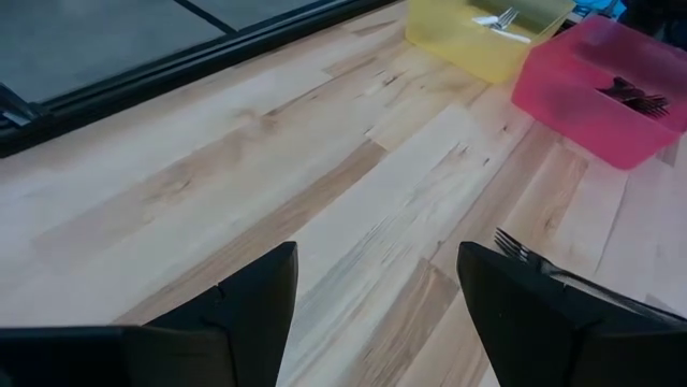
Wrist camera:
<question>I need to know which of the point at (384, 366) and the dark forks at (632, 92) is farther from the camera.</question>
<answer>The dark forks at (632, 92)</answer>
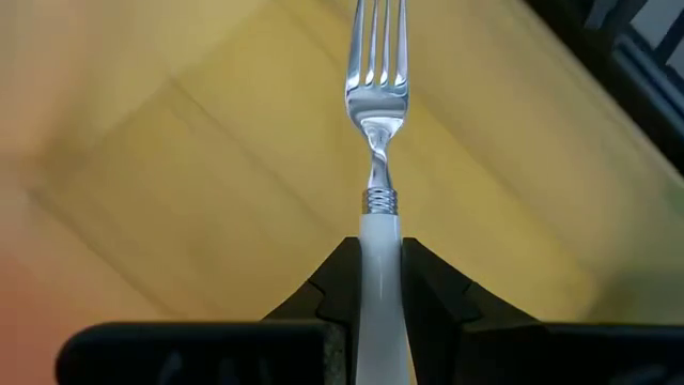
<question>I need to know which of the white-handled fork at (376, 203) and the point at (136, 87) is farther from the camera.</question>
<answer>The point at (136, 87)</answer>
